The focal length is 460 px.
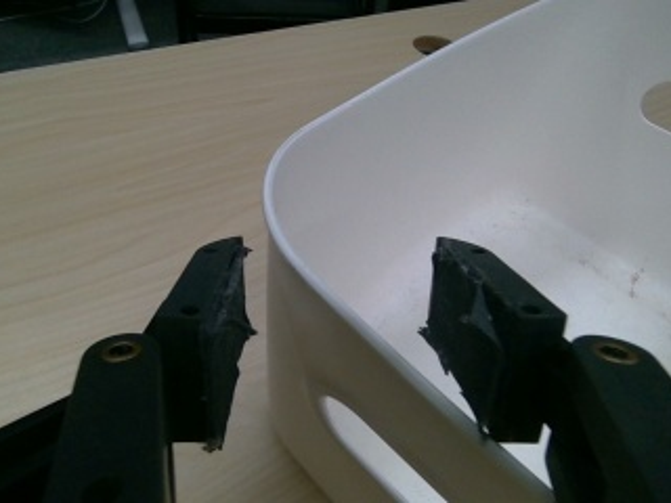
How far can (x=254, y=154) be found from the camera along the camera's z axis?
1.118 ft

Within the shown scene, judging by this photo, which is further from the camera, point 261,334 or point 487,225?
point 487,225

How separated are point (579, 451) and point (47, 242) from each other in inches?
11.41

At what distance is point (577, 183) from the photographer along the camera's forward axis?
11.73 inches

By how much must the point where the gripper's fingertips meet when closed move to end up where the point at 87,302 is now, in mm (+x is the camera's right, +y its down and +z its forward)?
(-139, 21, 128)

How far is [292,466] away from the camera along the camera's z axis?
0.676ft

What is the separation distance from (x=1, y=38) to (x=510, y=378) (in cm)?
195.0

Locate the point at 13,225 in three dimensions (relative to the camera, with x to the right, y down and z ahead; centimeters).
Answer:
(-20.0, -1.6, 26.7)

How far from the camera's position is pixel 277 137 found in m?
0.357

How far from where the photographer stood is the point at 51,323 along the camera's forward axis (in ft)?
0.758

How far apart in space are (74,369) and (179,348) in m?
0.185

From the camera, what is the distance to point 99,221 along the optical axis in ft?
0.915

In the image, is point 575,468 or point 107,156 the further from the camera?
point 107,156

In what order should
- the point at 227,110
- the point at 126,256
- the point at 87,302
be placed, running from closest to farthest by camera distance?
the point at 87,302 → the point at 126,256 → the point at 227,110

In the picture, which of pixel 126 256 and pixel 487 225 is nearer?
pixel 126 256

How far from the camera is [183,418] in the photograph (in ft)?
0.244

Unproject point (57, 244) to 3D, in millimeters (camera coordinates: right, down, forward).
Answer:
(-168, -4, 263)

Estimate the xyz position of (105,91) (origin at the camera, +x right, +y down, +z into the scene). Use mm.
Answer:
(-192, -134, 366)

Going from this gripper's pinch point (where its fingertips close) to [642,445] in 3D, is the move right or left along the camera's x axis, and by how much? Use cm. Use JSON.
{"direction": "right", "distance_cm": 3.3}

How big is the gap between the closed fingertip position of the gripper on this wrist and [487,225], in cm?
21.0

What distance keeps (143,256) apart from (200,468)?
12.8 cm

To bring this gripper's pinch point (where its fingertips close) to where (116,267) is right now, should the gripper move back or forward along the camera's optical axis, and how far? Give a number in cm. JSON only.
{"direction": "forward", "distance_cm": 14.5}

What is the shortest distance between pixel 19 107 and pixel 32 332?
211 millimetres

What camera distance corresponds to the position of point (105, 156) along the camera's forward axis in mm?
317

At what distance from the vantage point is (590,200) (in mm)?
298

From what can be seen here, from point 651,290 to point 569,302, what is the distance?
0.054 meters

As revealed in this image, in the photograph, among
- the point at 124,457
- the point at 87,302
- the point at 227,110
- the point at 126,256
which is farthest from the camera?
the point at 227,110
